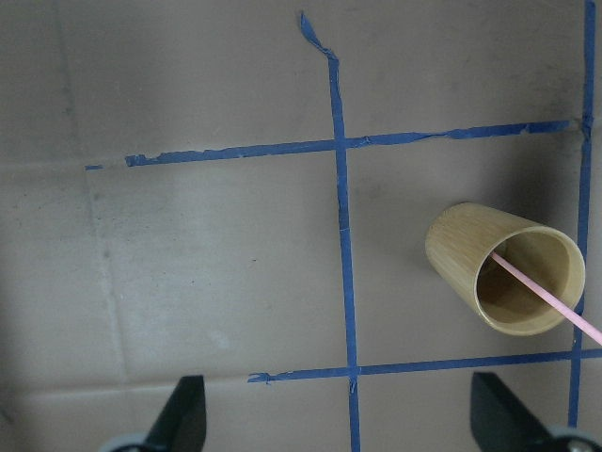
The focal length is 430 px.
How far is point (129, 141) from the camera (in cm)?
42.0
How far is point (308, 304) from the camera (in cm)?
44.9
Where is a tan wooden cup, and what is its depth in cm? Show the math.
Position in the image: (463, 235)
Edges: (425, 245), (580, 298)
Apparent size = sqrt((580 - 425)^2 + (298 - 245)^2) = 164 px
True size: about 14.0 cm
Depth = focal length * true size / apparent size = 430 * 14.0 / 164 = 36.7 cm
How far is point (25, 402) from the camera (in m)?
0.473
